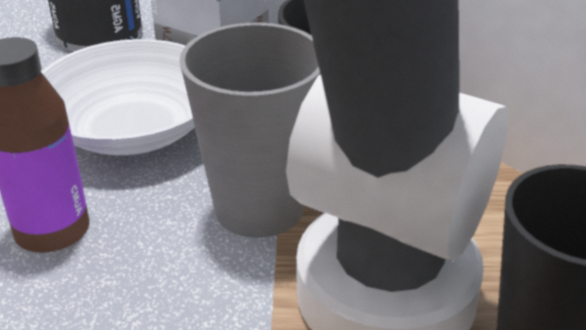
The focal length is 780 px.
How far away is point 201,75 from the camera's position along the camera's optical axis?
46.1 centimetres

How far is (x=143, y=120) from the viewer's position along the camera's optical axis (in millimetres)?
576

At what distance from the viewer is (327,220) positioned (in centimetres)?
43.9

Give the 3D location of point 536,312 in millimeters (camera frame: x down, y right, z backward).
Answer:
(66, 109, -346)

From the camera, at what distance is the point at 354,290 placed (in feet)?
1.30

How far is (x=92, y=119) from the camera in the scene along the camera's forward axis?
1.894 feet

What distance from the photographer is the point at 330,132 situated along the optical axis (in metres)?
0.36

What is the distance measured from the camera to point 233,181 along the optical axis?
450 mm

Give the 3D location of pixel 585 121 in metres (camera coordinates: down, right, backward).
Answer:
(-0.027, 0.181, -0.476)

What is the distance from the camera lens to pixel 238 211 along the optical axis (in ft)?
1.53

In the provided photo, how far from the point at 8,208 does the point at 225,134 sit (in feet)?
0.46
